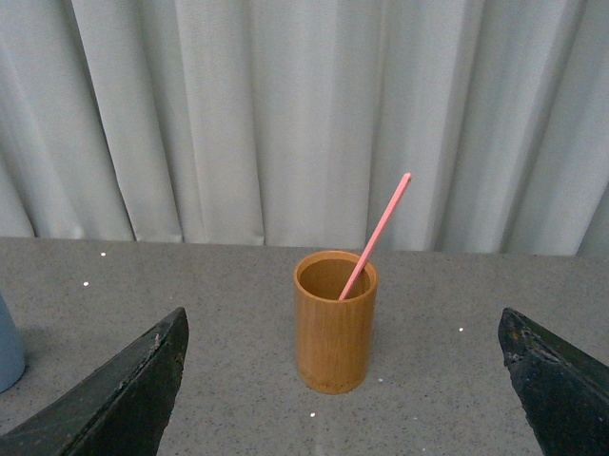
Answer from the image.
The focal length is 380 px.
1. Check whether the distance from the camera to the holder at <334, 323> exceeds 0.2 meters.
yes
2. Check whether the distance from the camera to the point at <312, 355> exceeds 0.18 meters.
yes
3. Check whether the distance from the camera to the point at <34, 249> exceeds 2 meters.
no
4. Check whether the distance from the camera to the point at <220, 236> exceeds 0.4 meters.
yes
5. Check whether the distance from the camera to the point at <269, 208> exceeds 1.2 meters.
no
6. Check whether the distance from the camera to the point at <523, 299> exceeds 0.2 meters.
yes
